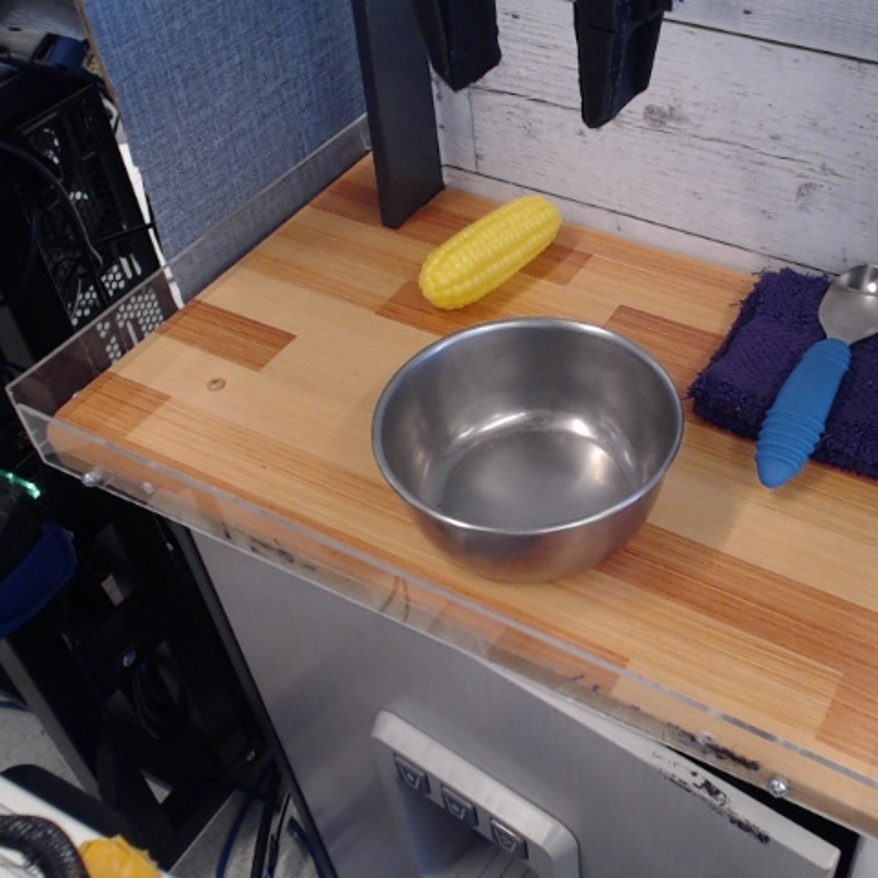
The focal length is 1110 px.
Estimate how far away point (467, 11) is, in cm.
36.2
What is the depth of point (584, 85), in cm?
33.6
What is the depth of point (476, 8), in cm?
36.5
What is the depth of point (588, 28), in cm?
32.0
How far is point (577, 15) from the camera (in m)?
0.319
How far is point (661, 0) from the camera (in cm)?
31.2
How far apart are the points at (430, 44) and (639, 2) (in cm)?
8.0
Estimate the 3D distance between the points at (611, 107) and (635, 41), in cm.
2.4
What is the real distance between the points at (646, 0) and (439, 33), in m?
0.076
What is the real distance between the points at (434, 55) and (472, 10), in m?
0.019
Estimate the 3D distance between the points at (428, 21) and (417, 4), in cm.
0.6
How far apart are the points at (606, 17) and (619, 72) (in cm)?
1.8
